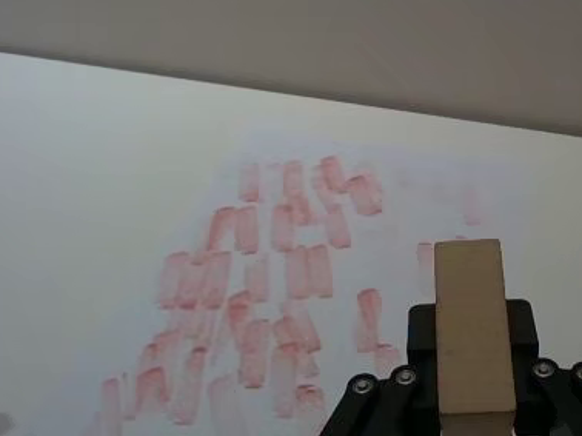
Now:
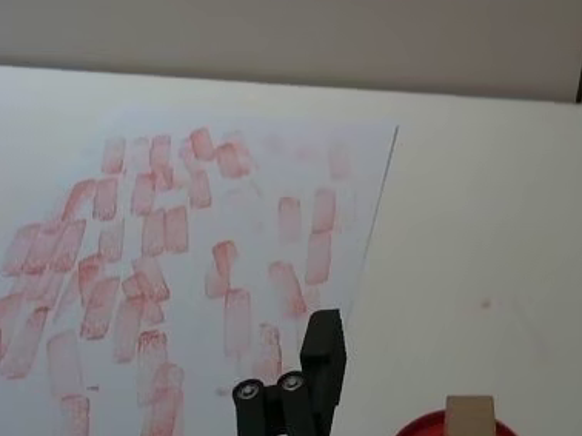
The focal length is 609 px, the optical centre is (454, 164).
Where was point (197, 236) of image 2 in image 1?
[341, 280]
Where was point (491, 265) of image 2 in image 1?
out of view
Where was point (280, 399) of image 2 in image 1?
on the gripper
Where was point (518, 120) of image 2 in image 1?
out of view
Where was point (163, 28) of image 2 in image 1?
[291, 45]
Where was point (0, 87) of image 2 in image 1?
[129, 94]
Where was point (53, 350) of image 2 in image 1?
[214, 397]
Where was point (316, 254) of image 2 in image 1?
hidden
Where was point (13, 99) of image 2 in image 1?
[143, 109]
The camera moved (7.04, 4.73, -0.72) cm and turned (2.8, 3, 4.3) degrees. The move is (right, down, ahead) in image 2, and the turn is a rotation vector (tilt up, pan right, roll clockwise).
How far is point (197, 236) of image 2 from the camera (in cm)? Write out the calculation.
In image 1: (341, 280)
Lens distortion: small
With the camera's turn undone = (341, 280) rotated by (-2.8, -3, -4.3) degrees = (317, 322)
Disparity in x = 317 − 197 = 120 px
Pixels from centre = 317 − 454 = -137 px
Depth = (focal length × move right − pixels from centre × move ahead) / disparity = (609 × 7.04 − (-137) × (-0.72)) / 120 = (4287.36 − 98.64) / 120 = 4188.72 / 120 = 34.9 cm
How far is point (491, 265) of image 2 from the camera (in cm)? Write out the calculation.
In image 1: out of view, so can't triangulate
Depth by eye ≈ 33.9 cm
